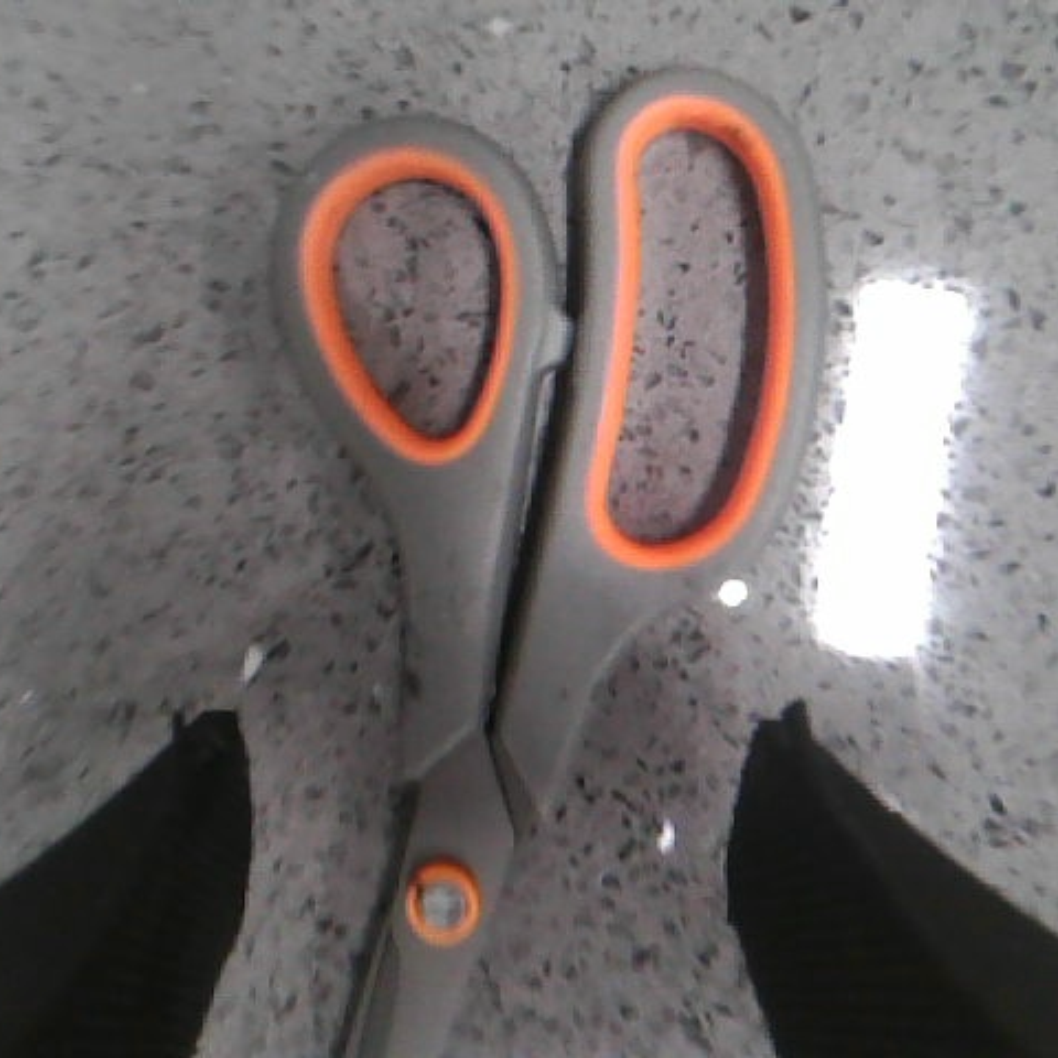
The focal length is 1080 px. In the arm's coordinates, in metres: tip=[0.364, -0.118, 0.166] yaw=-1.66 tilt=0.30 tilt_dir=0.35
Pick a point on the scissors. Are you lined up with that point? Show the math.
Scissors: pixel (503, 655)
Where the gripper would land: (523, 698)
Error right in the picture ~ -0.002 m
Error up in the picture ~ 0.005 m
Picture right, in the arm's axes = (cos(yaw), sin(yaw)) = (cos(-1.66), sin(-1.66)) = (-0.089, -0.996)
Picture up, in the arm's axes = (-sin(yaw), cos(yaw)) = (0.996, -0.089)
Move = error right * picture right + error up * picture up = -0.002 * (-0.089, -0.996) + 0.005 * (0.996, -0.089) = (0.005, 0.002) m
New position = tip + move = (0.364, -0.118) + (0.005, 0.002) = (0.369, -0.116) m
Length of the move = sqrt(0.005**2 + 0.002**2) = 0.005 m
Lined up (within 0.02 m)? 0.005 < 0.02, so yes
